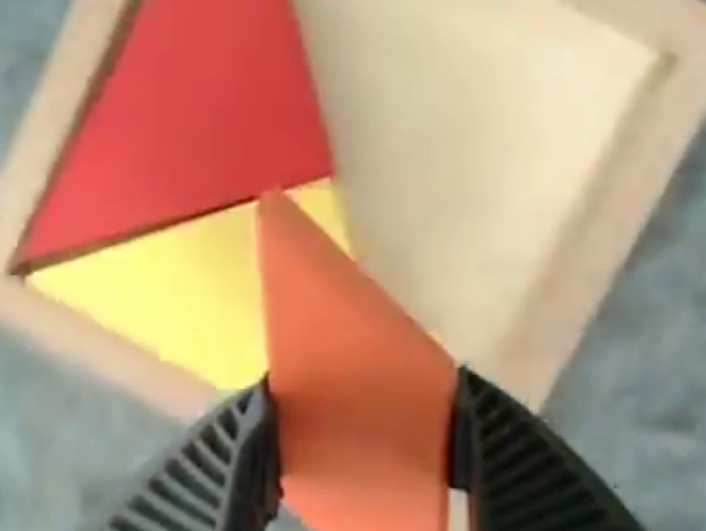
Prompt: So how far away from us is the square wooden tray near (653, 144) in this picture (centimetres)?
Response: 15.3

Prompt: Could you estimate how far the yellow triangle near (183, 295) is from the camera (centimetres)?
Response: 16.7

Prompt: Is point (188, 54) less than 31 centimeters away from where the picture was taken?
Response: Yes

Prompt: Calculate the distance from the square wooden tray near (653, 144) to the red triangle near (201, 91). [centimetres]
Response: 9.0

Prompt: How far into the scene is the red triangle near (201, 91), counting from the camera (centimetres)?
Response: 16.5

Prompt: Under 35 centimeters from the camera, point (231, 327)?
Response: Yes

Prompt: How far are the yellow triangle near (183, 295) and point (495, 194) from each other (centimetres)?
Response: 6.8

Prompt: Please tell me the depth of point (511, 299) as seen from the camera. [centimetres]
Response: 16.4

